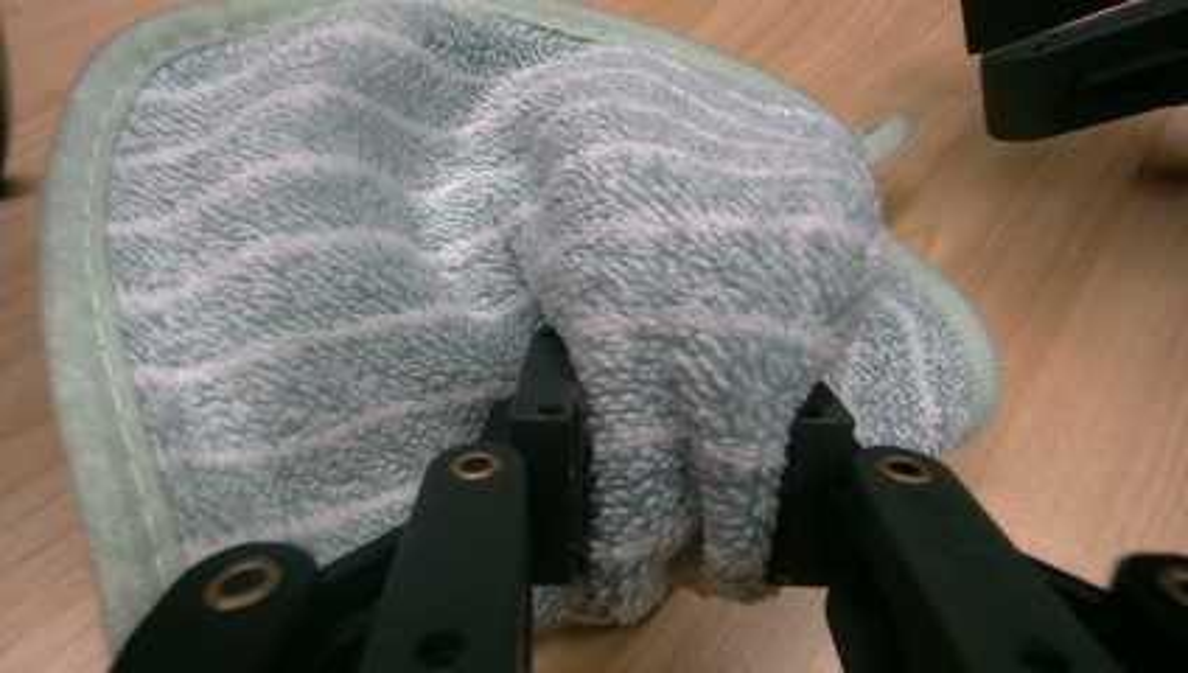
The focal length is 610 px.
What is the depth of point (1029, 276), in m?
0.178
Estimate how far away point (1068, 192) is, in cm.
20.2
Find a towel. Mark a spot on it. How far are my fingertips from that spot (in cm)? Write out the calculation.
Where the fingertips would meet: at (646, 378), depth ≈ 11.4 cm
Towel: at (421, 253), depth ≈ 12.1 cm
Ahead = object depth − fingertip depth = 12.1 − 11.4 = 0.7 cm
Right of the fingertips ≈ -4.4 cm
Down from the fingertips ≈ -2.4 cm
Distance = √(ahead² + right² + down²) = √(0.7² + (-4.4)² + (-2.4)²) = 5.1 cm
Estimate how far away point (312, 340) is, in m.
0.102
